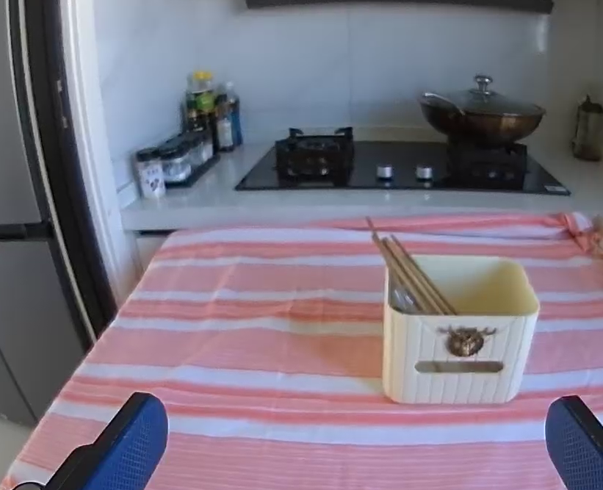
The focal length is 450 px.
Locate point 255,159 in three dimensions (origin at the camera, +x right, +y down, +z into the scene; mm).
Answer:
(-128, -235, 1240)

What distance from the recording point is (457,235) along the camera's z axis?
0.82m

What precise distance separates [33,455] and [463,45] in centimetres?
140.7

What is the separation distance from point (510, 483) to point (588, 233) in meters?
0.60

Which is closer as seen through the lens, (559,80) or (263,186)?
(263,186)

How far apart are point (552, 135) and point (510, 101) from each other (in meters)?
0.40

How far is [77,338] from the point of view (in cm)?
108.6

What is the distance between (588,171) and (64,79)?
4.242ft

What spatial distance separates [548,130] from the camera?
1.26 m

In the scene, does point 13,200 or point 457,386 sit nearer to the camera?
point 457,386

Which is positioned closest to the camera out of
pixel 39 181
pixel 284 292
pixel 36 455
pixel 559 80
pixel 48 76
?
pixel 36 455

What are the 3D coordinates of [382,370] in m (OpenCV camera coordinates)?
(0.097, 0.154, 0.534)

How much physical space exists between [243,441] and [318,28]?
3.929 ft

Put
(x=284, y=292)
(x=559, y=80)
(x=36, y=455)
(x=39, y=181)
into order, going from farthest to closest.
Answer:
1. (x=559, y=80)
2. (x=39, y=181)
3. (x=284, y=292)
4. (x=36, y=455)

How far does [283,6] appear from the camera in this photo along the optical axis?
1.26 meters

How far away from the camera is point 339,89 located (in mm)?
1344

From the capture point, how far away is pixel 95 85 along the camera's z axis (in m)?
0.83

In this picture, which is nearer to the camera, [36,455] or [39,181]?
[36,455]

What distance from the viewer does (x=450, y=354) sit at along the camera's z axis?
436 mm

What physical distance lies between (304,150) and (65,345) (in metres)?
0.83

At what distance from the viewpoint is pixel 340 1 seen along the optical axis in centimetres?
115.7

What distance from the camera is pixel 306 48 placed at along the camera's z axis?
51.31 inches

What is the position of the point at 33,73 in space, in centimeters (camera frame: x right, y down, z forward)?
(-56.2, -35.6, 77.3)
